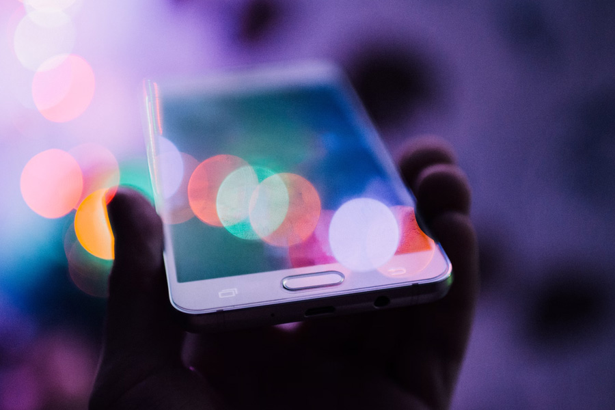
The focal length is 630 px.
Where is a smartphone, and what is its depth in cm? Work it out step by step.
Location: (282, 201)
Edge pixels: (145, 98), (432, 300)
Apparent size = sqrt((432 - 145)**2 + (300 - 98)**2) = 351 px
True size ~ 11.3 cm
Distance = focal length * true size / apparent size = 630 * 11.3 / 351 = 20.3 cm
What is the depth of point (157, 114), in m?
0.222
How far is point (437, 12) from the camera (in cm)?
26.9
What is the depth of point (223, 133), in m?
0.221
